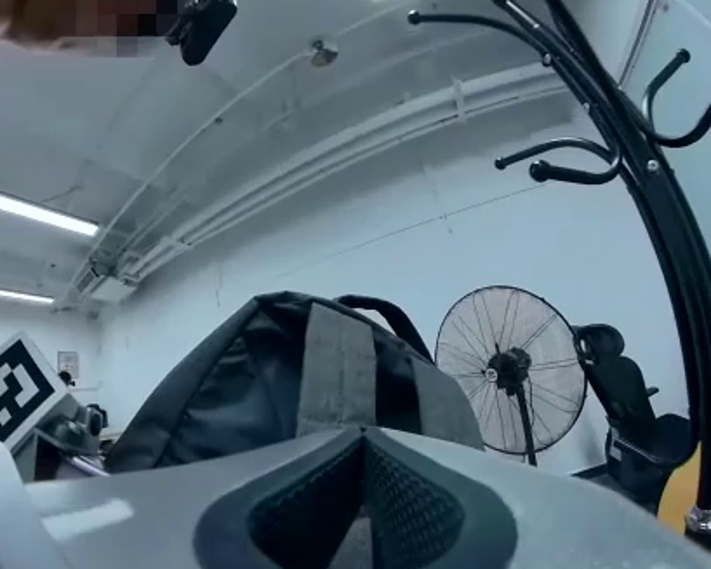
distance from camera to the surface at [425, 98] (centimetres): 144
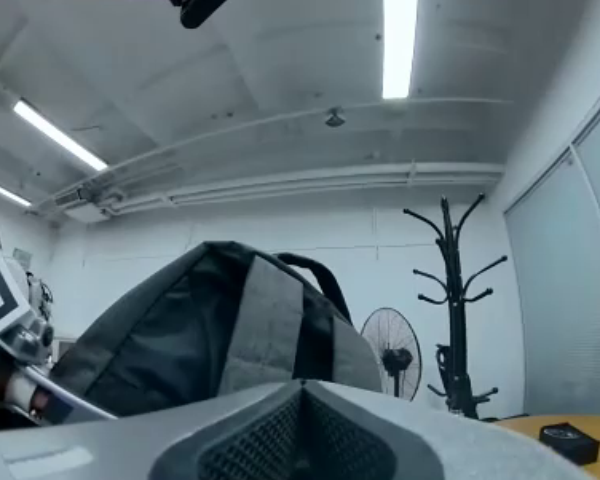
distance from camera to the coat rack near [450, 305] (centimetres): 67
